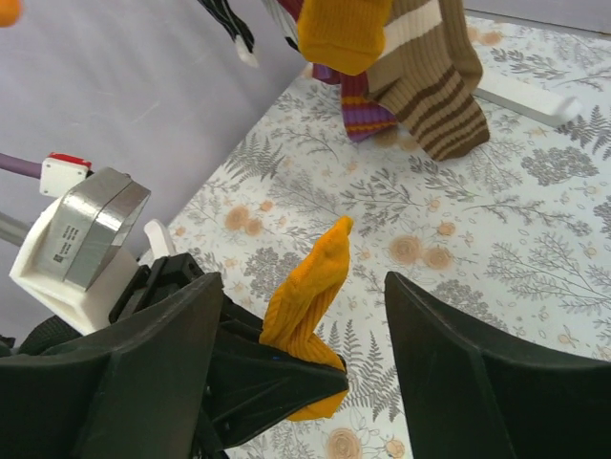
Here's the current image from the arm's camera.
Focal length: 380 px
Q1. How much approach distance remains between the fingertips and the brown striped sock located at 461,52?
1: 26.1 cm
2: 16.4 cm
A1. 1

Q2. How far laterally do the gripper fingers have to travel to be aligned with the brown striped sock located at 461,52?
1: left: 14.1 cm
2: right: 14.1 cm
A2. 2

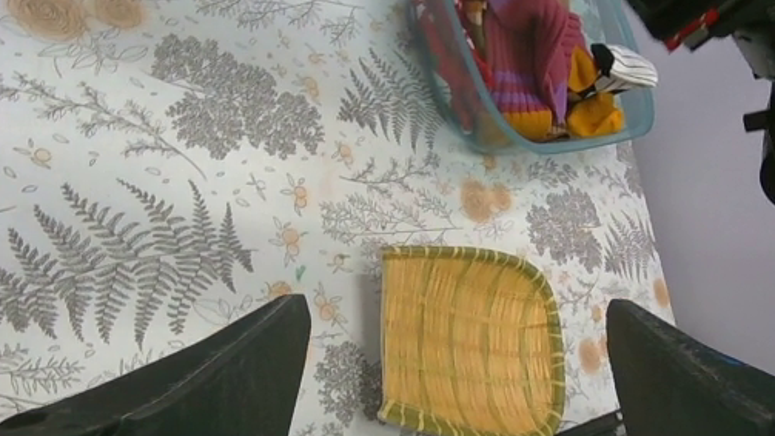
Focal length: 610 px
Q3. How much approach distance remains between the fingertips and the woven tray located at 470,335?
1: 13.6 cm
2: 27.2 cm
3: 19.3 cm
4: 9.7 cm
A3. 3

Q4. How far laterally do the gripper fingers have to travel to be aligned with the woven tray?
A4. Right: 0.9 cm

